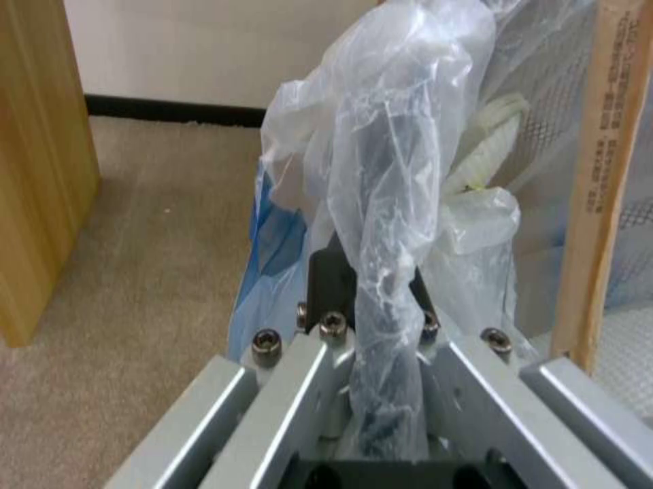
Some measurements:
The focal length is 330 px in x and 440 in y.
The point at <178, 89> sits 101.7 cm from the camera.
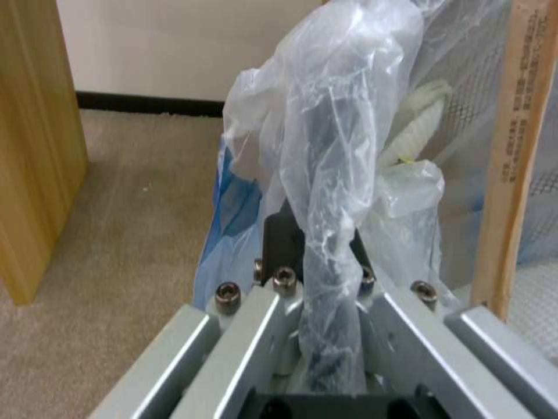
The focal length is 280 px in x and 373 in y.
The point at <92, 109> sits 101.4 cm from the camera.
